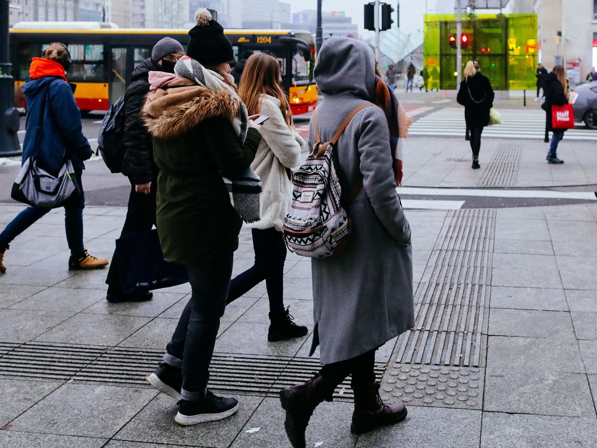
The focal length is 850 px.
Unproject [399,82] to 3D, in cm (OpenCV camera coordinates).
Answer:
(793, -1110, 6611)

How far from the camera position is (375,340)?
352cm

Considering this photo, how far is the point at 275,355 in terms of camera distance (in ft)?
15.6

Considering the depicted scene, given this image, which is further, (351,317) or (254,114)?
(254,114)

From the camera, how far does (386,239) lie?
351 centimetres

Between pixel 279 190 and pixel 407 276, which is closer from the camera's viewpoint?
pixel 407 276

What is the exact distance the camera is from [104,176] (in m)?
13.2

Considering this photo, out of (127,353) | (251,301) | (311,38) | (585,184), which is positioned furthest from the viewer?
(311,38)

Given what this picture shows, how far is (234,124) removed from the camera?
12.1 ft

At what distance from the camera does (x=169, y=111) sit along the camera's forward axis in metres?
3.65

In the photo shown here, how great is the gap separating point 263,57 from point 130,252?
4.91ft

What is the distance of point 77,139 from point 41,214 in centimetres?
77

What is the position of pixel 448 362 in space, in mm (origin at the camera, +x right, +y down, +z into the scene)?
(813, 749, 4600)

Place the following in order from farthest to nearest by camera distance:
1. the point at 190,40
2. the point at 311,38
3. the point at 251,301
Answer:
the point at 311,38, the point at 251,301, the point at 190,40

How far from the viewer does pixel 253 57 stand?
483cm

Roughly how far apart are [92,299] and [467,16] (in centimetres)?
3572

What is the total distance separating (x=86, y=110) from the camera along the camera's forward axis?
2776cm

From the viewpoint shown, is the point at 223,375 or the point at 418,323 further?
the point at 418,323

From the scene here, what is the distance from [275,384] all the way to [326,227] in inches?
50.0

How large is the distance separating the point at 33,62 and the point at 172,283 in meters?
2.53

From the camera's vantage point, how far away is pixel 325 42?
11.4ft

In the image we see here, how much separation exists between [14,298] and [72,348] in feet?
4.25

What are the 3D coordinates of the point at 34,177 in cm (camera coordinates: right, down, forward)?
(-202, -36, 645)
